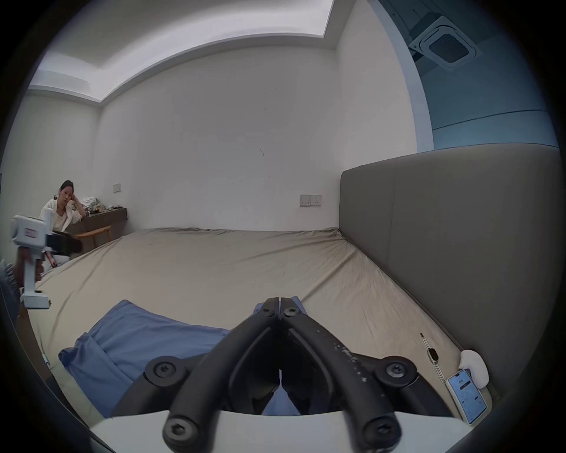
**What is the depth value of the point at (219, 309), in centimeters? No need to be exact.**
roughly 46 centimeters

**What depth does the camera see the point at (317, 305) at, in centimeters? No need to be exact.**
roughly 49 centimeters

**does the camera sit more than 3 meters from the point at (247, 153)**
no

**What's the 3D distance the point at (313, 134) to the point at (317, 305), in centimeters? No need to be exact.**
roughly 126 centimeters

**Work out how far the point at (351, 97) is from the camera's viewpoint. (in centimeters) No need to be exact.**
roughly 97 centimeters

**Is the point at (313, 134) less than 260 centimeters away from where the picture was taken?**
yes

